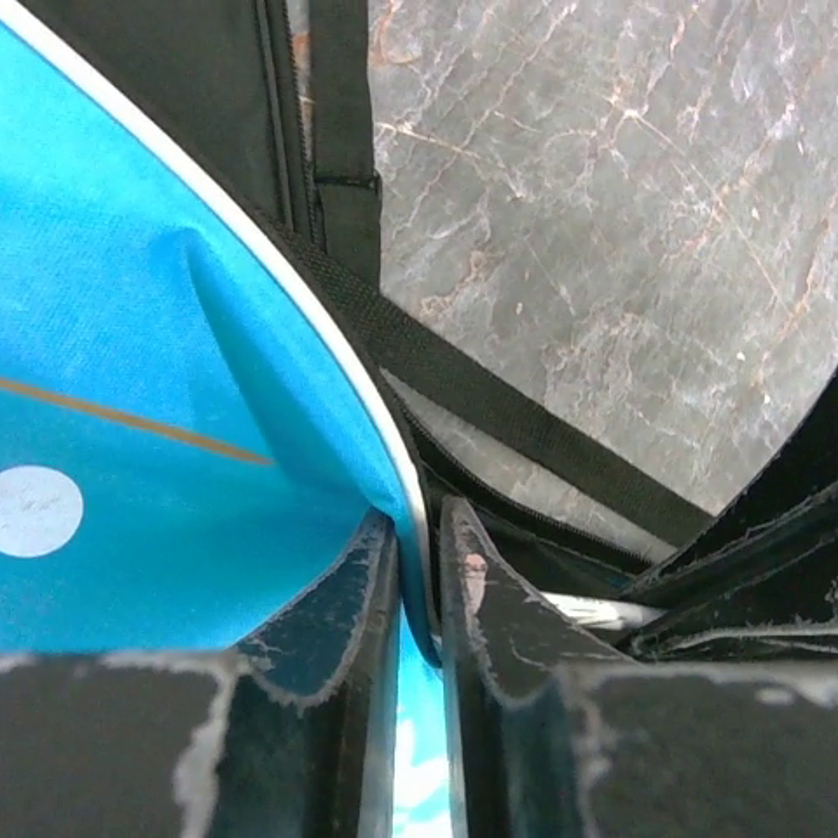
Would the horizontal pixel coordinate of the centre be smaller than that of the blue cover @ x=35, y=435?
No.
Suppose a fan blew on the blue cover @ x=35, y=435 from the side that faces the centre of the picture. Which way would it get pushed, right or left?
Left.
